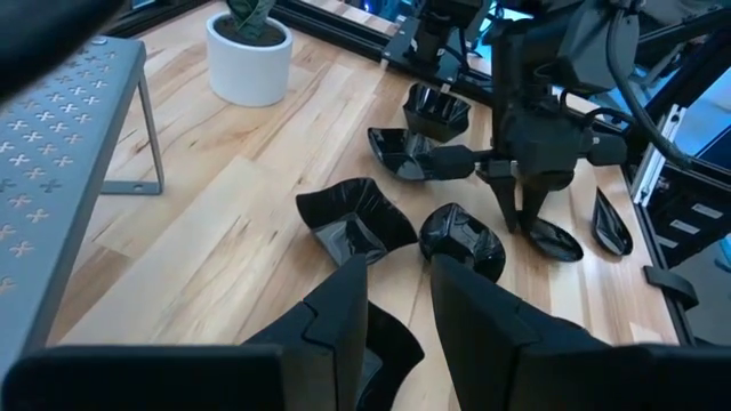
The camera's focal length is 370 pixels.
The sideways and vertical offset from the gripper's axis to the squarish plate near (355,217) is 0.023 metres to the left and 0.074 metres down.
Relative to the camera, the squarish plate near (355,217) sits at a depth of 0.357 metres.
